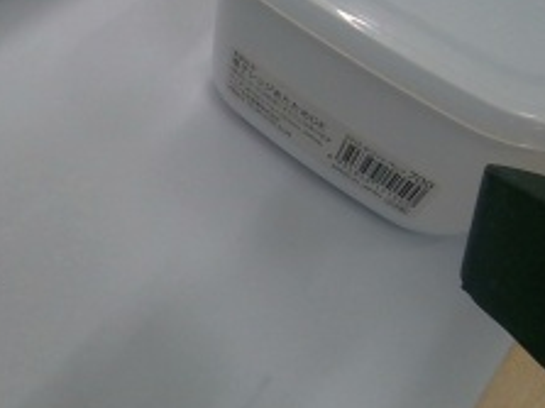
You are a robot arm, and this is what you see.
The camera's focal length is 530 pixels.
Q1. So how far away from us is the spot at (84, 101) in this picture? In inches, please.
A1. roughly 6.9 inches

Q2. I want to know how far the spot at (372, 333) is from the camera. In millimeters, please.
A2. roughly 156 millimeters

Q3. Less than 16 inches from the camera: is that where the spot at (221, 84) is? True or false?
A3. true

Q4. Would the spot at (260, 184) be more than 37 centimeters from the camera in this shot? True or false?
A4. false

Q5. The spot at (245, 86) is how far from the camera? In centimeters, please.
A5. roughly 16.7 centimeters

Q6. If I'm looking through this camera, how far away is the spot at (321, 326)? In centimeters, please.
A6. roughly 15.3 centimeters

